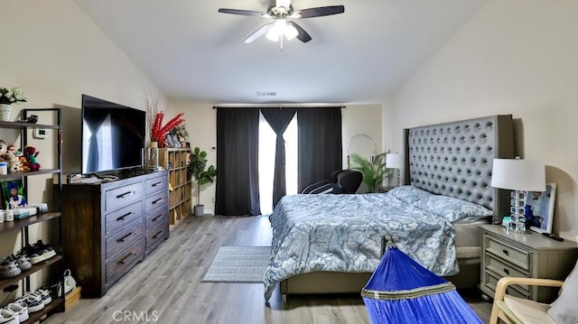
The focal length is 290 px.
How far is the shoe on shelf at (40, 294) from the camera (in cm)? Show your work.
Endpoints: (33, 290), (51, 302)
True size ~ 16.4 cm
Size in pixels = sqrt((51 - 33)**2 + (302 - 290)**2) = 22 px
Depth = focal length * true size / size in pixels = 290 * 16.4 / 22 = 216.2 cm
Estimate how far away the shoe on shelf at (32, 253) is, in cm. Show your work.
Endpoints: (16, 254), (43, 254)
True size ~ 20.6 cm
Size in pixels = 43 - 16 = 27 px
Depth = focal length * true size / size in pixels = 290 * 20.6 / 27 = 221.3 cm
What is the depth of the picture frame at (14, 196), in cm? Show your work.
Endpoints: (10, 181), (16, 208)
True size ~ 21.1 cm
Size in pixels = sqrt((16 - 10)**2 + (208 - 181)**2) = 28 px
Depth = focal length * true size / size in pixels = 290 * 21.1 / 28 = 218.5 cm
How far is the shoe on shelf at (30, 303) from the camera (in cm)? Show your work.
Endpoints: (18, 300), (44, 305)
True size ~ 20.1 cm
Size in pixels = sqrt((44 - 18)**2 + (305 - 300)**2) = 26 px
Depth = focal length * true size / size in pixels = 290 * 20.1 / 26 = 224.2 cm
